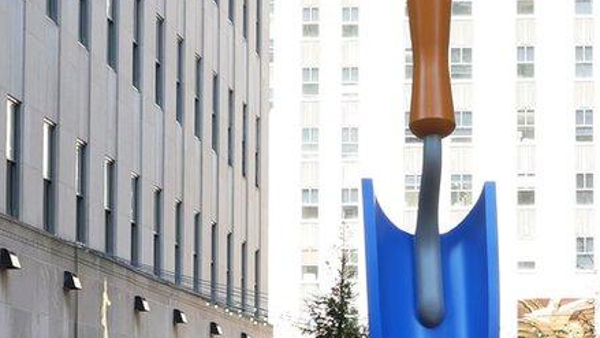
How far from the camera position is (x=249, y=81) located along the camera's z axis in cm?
4605

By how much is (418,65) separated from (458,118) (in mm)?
57676

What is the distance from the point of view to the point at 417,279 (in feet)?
67.7

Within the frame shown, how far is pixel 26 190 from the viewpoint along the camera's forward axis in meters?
26.3

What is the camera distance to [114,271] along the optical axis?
31154mm

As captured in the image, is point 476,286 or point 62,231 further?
point 62,231

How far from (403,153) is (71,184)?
1965 inches

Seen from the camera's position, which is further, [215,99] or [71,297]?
[215,99]

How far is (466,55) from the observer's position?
78646mm

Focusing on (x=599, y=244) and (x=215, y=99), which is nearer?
(x=215, y=99)

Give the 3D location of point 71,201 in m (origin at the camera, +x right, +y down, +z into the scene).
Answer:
(-3.29, 0.48, 28.91)

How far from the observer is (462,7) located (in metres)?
78.7

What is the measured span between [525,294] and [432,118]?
58.2 m

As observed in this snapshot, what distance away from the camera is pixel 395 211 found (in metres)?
77.8

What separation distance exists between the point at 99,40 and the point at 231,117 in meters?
13.0

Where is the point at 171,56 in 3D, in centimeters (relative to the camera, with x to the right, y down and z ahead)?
(-237, -207, 3701)

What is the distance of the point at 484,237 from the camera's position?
2077cm

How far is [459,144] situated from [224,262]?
1410 inches

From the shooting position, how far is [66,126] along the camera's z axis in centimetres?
2853

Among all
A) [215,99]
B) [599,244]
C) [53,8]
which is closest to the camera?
[53,8]

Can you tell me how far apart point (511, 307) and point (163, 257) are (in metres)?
43.0

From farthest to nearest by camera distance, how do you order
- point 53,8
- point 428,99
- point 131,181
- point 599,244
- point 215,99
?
point 599,244, point 215,99, point 131,181, point 53,8, point 428,99

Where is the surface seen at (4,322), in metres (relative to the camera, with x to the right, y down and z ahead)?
(-3.64, 1.89, 24.78)
